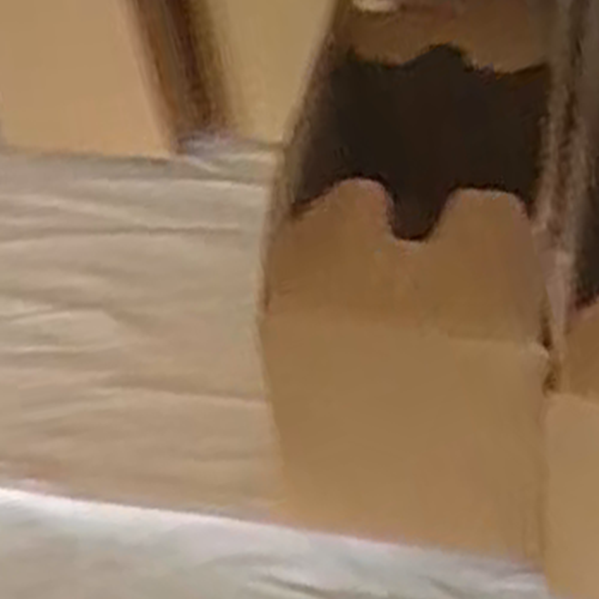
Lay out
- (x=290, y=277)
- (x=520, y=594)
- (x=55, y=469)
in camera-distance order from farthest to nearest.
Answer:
(x=55, y=469), (x=520, y=594), (x=290, y=277)

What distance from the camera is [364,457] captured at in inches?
17.92

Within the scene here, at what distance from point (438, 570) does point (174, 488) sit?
110 mm

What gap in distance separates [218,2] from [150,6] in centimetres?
3.4

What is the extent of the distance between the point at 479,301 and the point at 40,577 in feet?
0.671

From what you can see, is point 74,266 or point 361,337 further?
point 74,266

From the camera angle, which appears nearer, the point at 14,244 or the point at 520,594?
the point at 520,594

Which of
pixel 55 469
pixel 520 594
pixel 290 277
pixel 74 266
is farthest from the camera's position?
pixel 74 266

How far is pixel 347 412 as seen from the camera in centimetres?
44.2

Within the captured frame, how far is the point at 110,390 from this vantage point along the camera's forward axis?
54.4 centimetres

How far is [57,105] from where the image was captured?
0.740 metres

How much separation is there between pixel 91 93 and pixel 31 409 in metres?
0.250

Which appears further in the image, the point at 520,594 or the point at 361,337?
the point at 520,594

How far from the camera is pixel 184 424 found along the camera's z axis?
525mm

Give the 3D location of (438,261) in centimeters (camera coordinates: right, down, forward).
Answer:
(4.3, -1.2, 40.0)

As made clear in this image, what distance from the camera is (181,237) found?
1.988 ft

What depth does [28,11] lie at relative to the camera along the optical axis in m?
0.656

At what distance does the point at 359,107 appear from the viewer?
1.674 feet

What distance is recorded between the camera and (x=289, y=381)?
1.431 ft

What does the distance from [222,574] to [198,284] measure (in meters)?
0.150

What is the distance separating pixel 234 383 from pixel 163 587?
98mm

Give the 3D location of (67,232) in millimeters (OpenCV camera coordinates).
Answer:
(-107, -31, 615)

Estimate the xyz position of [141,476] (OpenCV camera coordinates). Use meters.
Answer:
(-0.062, 0.069, 0.508)
